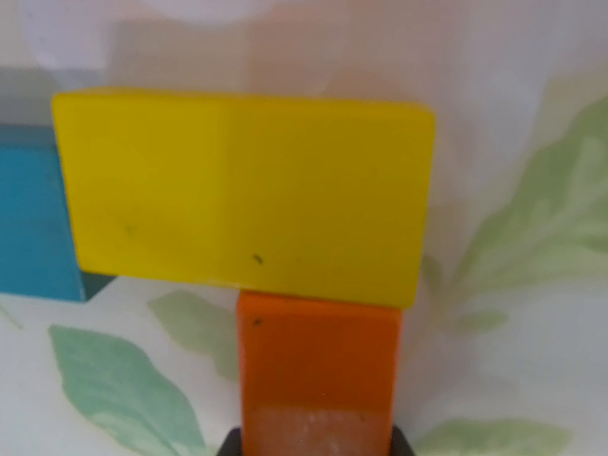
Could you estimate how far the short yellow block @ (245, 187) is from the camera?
6.4 centimetres
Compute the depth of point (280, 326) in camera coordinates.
7.2 centimetres
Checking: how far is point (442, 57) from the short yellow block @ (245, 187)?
3.7 centimetres
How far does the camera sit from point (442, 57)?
6.4 centimetres
